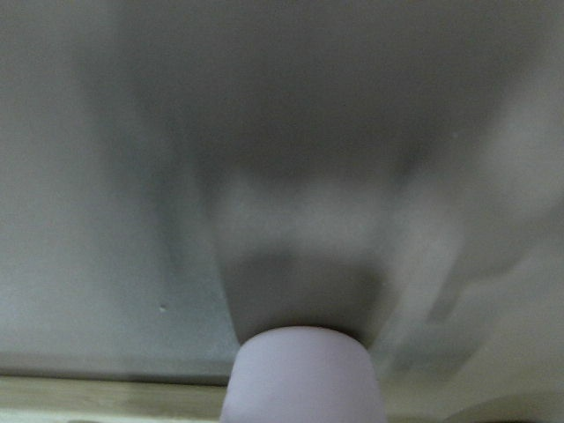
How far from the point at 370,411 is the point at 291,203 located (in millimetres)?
76

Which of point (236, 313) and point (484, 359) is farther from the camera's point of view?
point (484, 359)

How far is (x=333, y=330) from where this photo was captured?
0.161 m

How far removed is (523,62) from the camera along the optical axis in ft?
0.262

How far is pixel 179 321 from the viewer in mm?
160

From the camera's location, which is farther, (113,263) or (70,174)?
(113,263)

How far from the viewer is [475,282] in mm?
135

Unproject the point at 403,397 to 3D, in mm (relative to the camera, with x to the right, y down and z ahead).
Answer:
(63, 98, 214)

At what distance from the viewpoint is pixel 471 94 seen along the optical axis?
0.085m

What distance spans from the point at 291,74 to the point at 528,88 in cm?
4.9

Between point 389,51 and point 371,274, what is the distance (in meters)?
0.076

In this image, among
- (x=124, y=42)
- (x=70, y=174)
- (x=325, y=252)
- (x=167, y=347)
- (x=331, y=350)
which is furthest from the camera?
(x=167, y=347)

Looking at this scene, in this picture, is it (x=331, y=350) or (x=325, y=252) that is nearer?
(x=325, y=252)

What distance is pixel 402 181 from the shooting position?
10.4 cm

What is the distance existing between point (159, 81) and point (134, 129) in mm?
15

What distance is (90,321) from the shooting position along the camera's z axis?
0.533 ft

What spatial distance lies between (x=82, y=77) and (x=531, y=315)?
0.532ft

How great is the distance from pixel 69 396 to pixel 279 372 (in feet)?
0.428

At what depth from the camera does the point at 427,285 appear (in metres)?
0.137

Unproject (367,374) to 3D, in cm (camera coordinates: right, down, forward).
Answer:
(3.1, 6.0, 14.9)

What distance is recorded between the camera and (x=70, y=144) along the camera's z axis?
9.8 cm

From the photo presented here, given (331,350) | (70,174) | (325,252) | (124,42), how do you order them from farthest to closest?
(331,350) → (325,252) → (70,174) → (124,42)

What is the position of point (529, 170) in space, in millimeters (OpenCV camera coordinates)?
(60, -10, 100)
